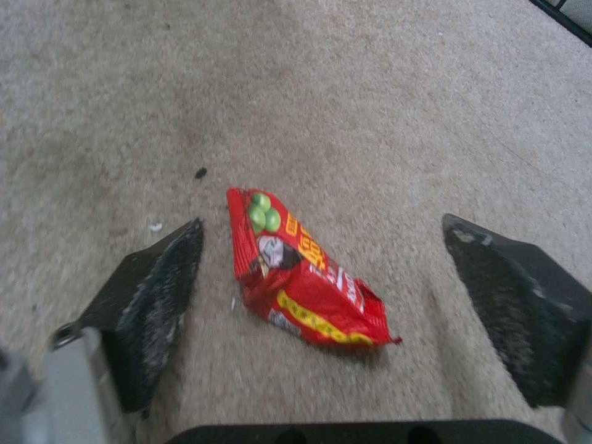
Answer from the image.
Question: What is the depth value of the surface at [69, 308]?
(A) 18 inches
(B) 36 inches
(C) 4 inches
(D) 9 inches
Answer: C

